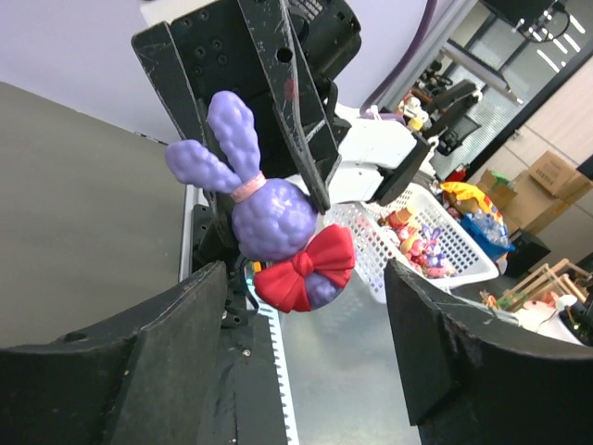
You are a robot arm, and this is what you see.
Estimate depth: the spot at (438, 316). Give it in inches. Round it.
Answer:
3 in
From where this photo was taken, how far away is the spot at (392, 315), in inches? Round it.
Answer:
5 in
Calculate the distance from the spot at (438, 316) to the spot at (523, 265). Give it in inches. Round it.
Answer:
173 in
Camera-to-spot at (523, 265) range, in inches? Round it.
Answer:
149 in
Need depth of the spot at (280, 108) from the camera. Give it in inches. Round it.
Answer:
6 in
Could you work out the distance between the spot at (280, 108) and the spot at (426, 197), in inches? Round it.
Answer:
30 in
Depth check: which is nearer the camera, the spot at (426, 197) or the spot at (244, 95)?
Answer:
the spot at (244, 95)
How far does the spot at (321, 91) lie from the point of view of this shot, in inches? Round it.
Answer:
12 in
